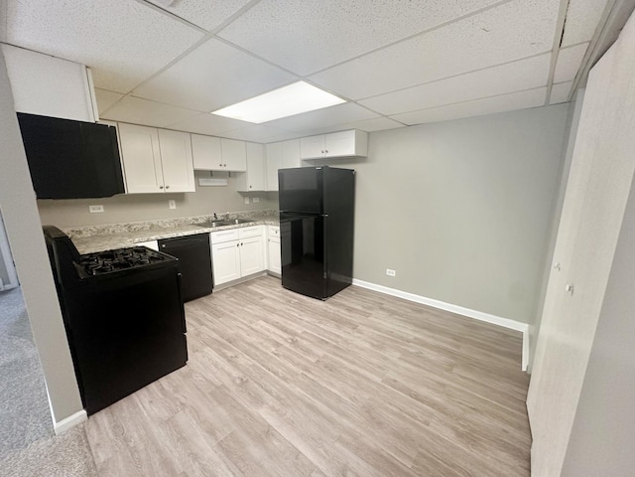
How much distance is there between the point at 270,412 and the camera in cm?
168

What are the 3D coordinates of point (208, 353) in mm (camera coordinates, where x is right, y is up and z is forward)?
(-1011, -1066, 2283)

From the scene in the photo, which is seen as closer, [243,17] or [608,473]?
[608,473]

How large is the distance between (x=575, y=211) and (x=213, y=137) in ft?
13.1

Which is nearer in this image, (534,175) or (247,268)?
(534,175)

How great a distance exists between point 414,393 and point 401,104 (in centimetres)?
238

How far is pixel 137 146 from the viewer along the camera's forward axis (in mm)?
2949

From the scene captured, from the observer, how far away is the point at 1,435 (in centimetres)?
151

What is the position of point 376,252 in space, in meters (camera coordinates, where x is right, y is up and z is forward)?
(0.85, -0.21, 3.55)

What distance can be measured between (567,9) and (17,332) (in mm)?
4856

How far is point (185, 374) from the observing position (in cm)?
203

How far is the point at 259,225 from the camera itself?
13.2 ft

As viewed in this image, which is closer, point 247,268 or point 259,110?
point 259,110

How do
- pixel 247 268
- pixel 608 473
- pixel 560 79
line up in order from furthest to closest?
pixel 247 268
pixel 560 79
pixel 608 473

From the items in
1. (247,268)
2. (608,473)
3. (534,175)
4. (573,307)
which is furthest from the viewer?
(247,268)

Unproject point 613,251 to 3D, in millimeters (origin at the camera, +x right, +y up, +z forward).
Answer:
(892, -40, 739)

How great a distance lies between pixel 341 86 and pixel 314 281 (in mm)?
2333

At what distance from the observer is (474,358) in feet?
7.25

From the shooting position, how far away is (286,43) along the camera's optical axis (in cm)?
127

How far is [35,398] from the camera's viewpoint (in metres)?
1.79

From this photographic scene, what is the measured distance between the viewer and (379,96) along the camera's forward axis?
79.1 inches

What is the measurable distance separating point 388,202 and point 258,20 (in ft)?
8.49

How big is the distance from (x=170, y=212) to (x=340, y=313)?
283cm
